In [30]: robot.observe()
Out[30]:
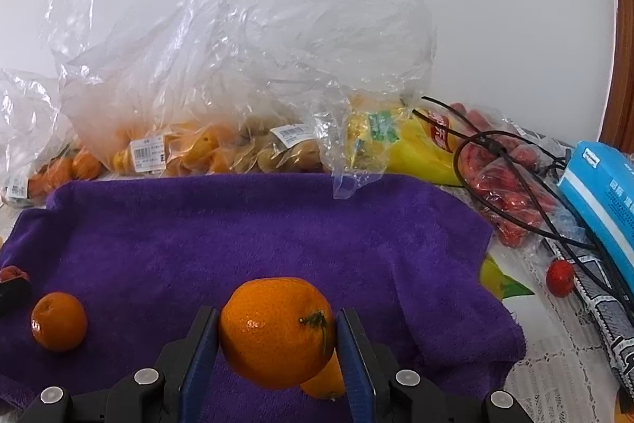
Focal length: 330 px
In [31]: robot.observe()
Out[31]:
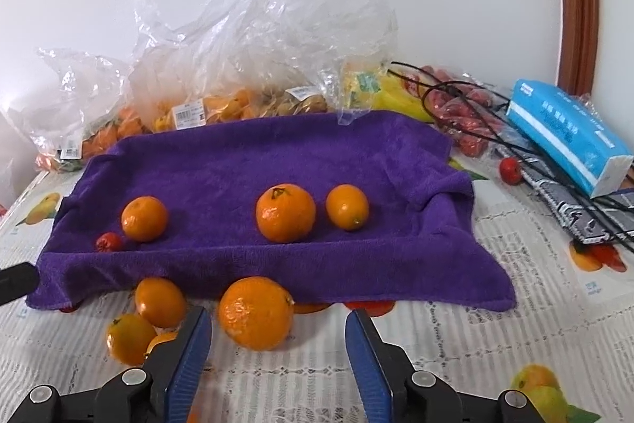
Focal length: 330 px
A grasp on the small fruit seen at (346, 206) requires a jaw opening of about 3.3cm.
